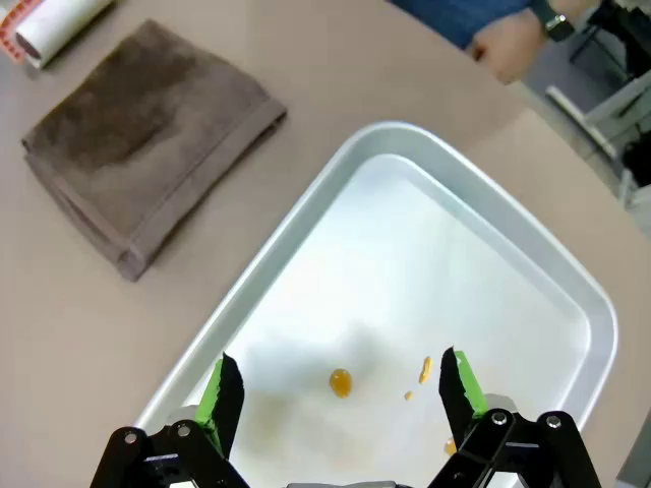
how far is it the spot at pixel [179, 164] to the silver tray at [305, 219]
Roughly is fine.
97 mm
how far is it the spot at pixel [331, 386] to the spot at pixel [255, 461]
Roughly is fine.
76 mm
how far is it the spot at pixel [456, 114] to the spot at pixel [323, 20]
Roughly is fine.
147 mm
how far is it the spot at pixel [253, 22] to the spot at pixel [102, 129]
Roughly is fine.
161 mm
